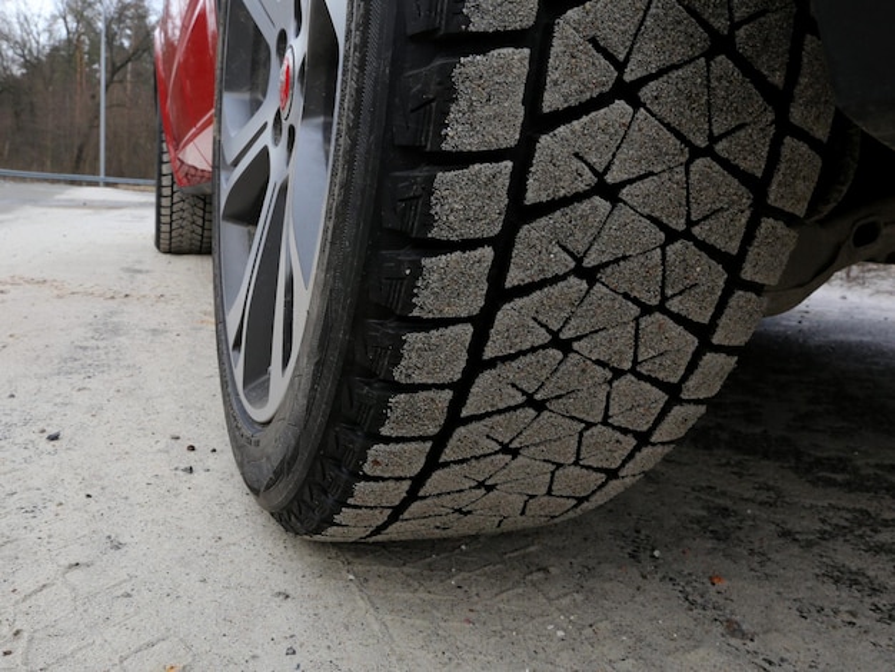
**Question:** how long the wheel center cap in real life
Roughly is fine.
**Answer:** approximately 65 mm

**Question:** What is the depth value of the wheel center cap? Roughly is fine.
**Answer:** approximately 1190 mm

